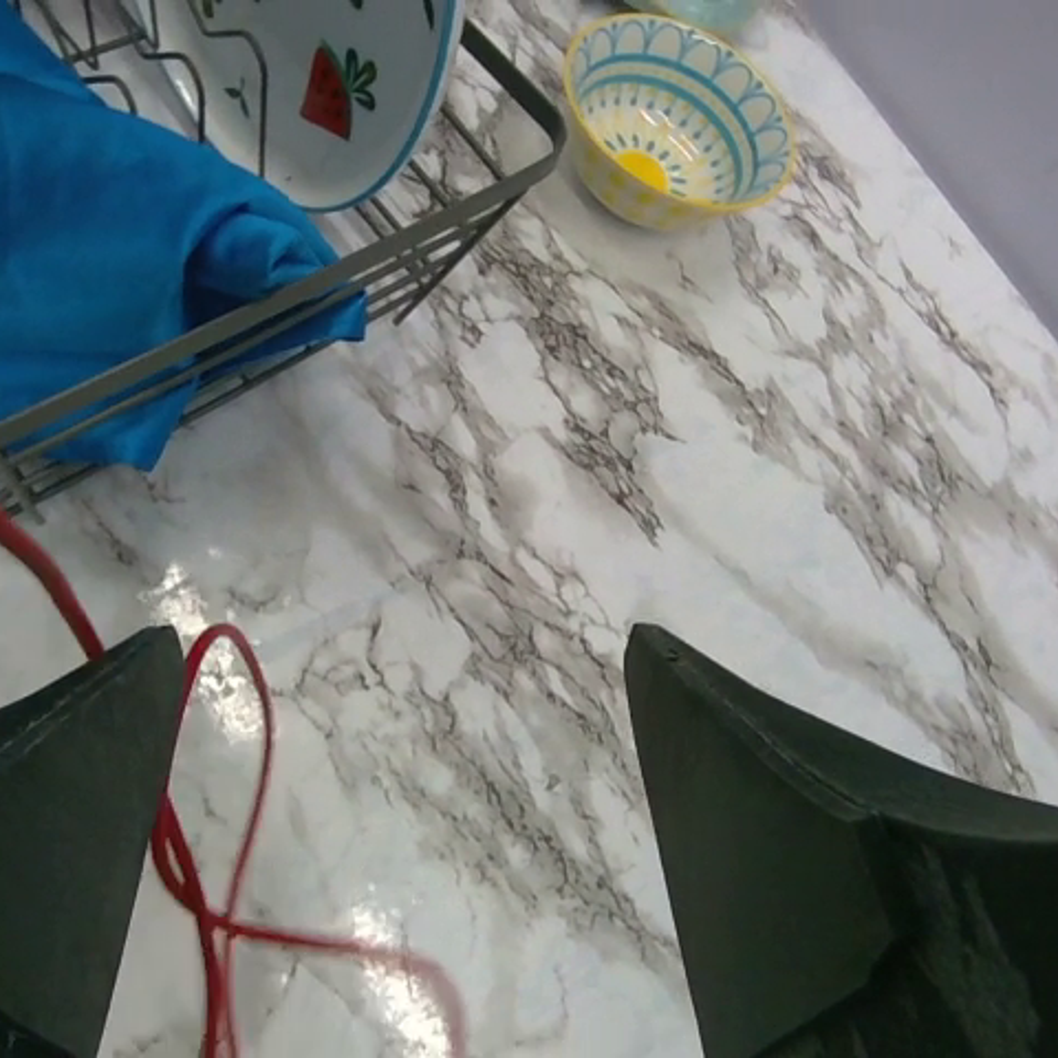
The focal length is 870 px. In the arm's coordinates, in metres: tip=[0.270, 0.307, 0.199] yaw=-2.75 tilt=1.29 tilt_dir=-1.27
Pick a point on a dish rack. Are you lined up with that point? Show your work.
Dish rack: at (417, 230)
Going straight down, the gripper lands at: (279, 782)
Offset right in the picture ≈ 0.021 m
Offset up in the picture ≈ 0.154 m
Picture right, in the arm's axes = (cos(yaw), sin(yaw)) = (cos(-2.75), sin(-2.75)) = (-0.924, -0.382)
Picture up, in the arm's axes = (-sin(yaw), cos(yaw)) = (0.382, -0.924)
Move = offset right · picture right + offset up · picture up = 0.021 · (-0.924, -0.382) + 0.154 · (0.382, -0.924) = (0.039, -0.150) m
New position = tip + move = (0.270, 0.307) + (0.039, -0.150) = (0.309, 0.157) m
Distance to move = √(0.039² + (-0.150)²) = 0.155 m
Lined up (within 0.02 m)? 0.155 ≥ 0.02, so no
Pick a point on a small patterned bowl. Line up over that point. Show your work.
Small patterned bowl: at (682, 133)
Going straight down, the gripper lands at: (279, 782)
Offset right in the picture ≈ 0.192 m
Offset up in the picture ≈ 0.340 m
Picture right, in the arm's axes = (cos(yaw), sin(yaw)) = (cos(-2.75), sin(-2.75)) = (-0.924, -0.382)
Picture up, in the arm's axes = (-sin(yaw), cos(yaw)) = (0.382, -0.924)
Move = offset right · picture right + offset up · picture up = 0.192 · (-0.924, -0.382) + 0.340 · (0.382, -0.924) = (-0.048, -0.388) m
New position = tip + move = (0.270, 0.307) + (-0.048, -0.388) = (0.222, -0.081) m
Distance to move = √((-0.048)² + (-0.388)²) = 0.391 m
Lined up before moving (within 0.02 m)? 0.391 ≥ 0.02, so no
